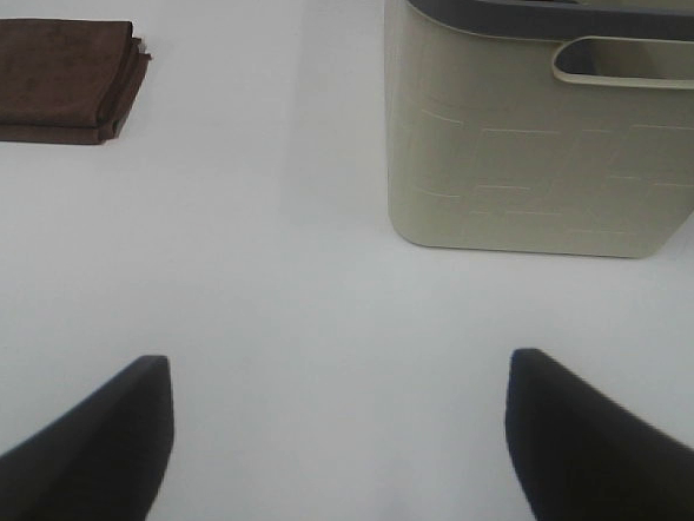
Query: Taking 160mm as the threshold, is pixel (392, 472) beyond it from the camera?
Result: Yes.
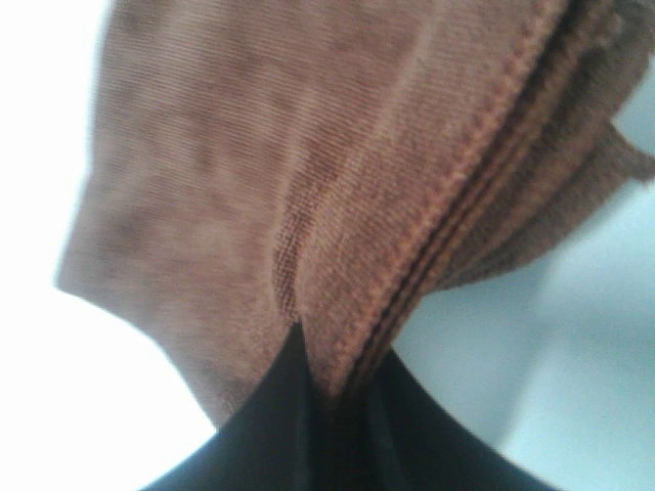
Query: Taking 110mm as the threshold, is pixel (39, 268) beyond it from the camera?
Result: Yes.
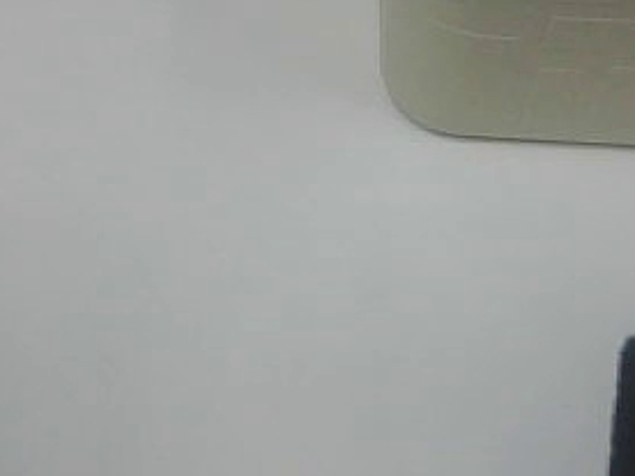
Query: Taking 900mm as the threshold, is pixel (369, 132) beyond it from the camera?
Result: No.
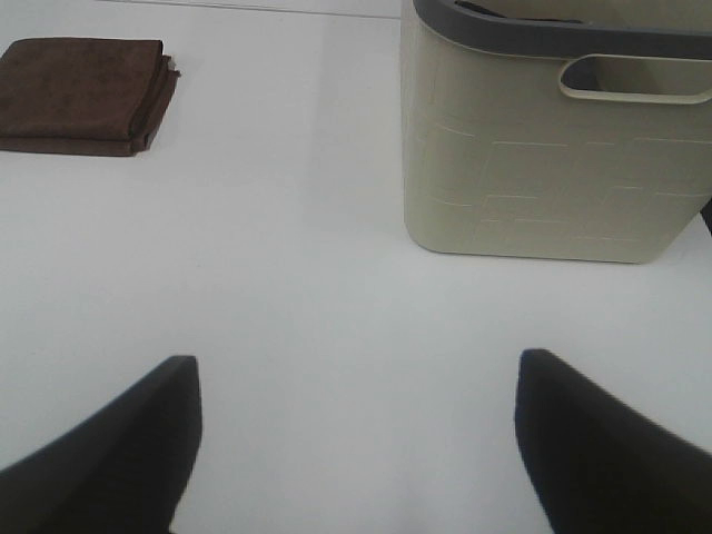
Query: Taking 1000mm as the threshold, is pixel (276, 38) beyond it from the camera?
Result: No.
